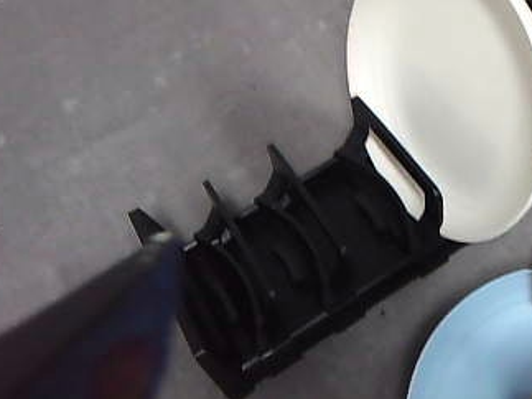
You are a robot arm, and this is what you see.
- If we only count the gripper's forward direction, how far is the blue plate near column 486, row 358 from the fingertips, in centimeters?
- 27.2 cm ahead.
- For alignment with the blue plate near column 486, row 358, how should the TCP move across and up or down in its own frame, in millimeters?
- It's 81 mm right and 244 mm down in the gripper's frame.
